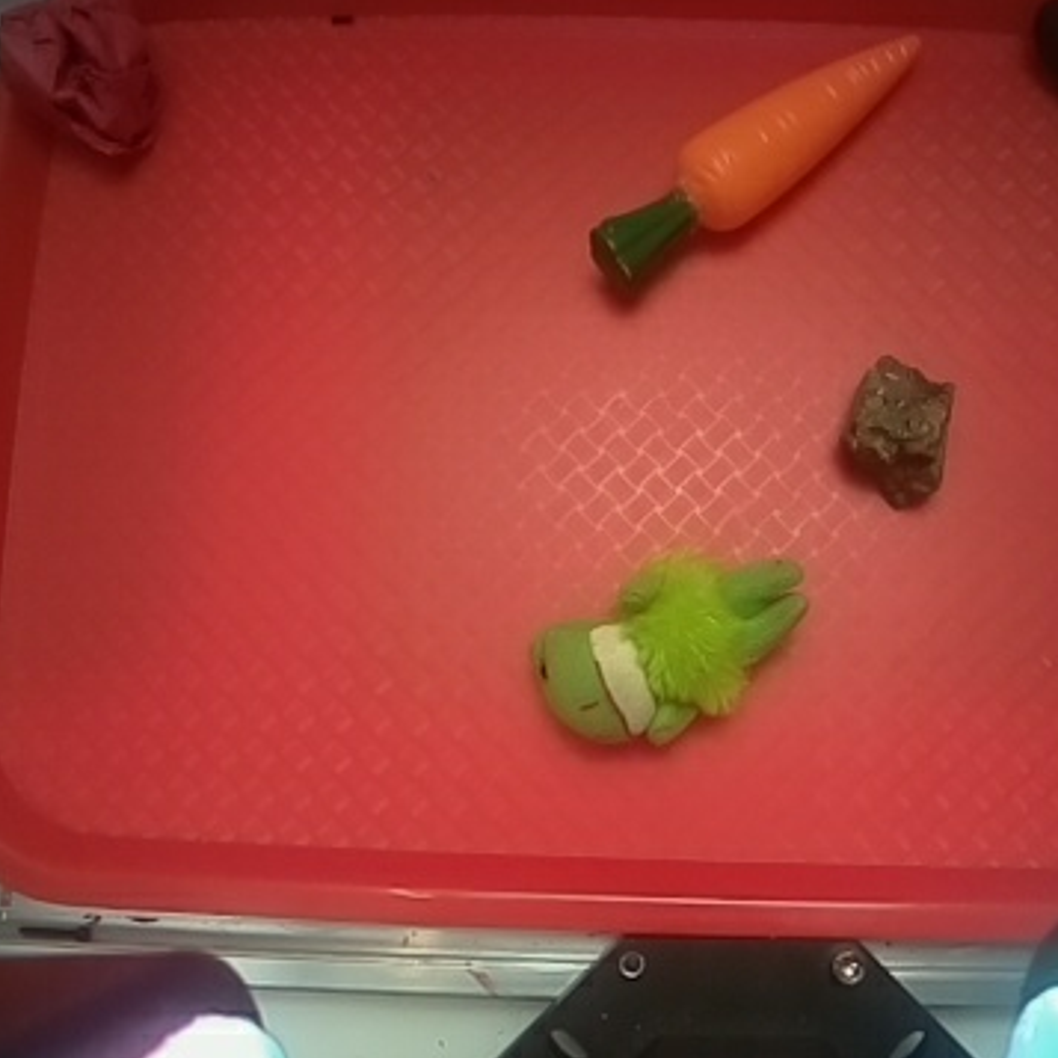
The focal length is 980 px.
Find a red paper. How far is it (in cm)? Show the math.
Pixel: (75, 51)
Opposite edges: (43, 1), (146, 146)
Size in pixels = √((146 - 43)² + (146 - 1)²) = 178 px
Real size ≈ 5.0 cm
Depth = focal length × real size / size in pixels = 980 × 5.0 / 178 = 27.5 cm
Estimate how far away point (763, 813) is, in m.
0.287
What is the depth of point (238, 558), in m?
0.297
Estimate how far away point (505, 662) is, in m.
0.293
